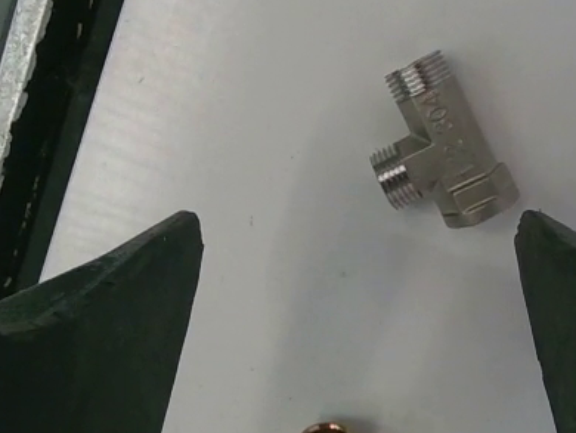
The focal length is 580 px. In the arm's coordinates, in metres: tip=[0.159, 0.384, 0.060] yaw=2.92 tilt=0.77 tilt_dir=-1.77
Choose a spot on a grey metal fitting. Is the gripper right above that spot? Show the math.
Grey metal fitting: pixel (443, 160)
Going straight down, the gripper lands at: (361, 189)
Offset right in the picture ≈ 0.026 m
Offset up in the picture ≈ 0.013 m
Picture right, in the arm's axes = (cos(yaw), sin(yaw)) = (cos(2.92), sin(2.92)) = (-0.976, 0.220)
Picture up, in the arm's axes = (-sin(yaw), cos(yaw)) = (-0.220, -0.976)
Move = offset right × picture right + offset up × picture up = 0.026 × (-0.976, 0.220) + 0.013 × (-0.220, -0.976) = (-0.028, -0.007) m
Goal = tip + move = (0.159, 0.384) + (-0.028, -0.007) = (0.131, 0.377) m
Length of the move = √((-0.028)² + (-0.007)²) = 0.029 m
Lined up (within 0.02 m)? 0.029 ≥ 0.02, so no
